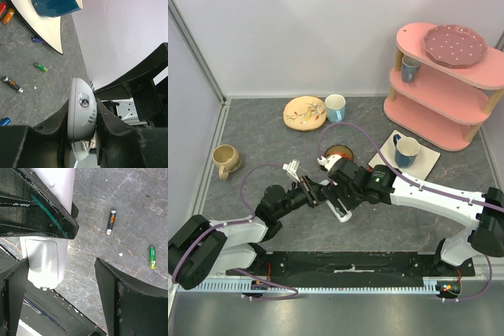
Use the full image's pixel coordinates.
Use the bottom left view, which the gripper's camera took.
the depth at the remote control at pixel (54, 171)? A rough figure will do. That's 4 in.
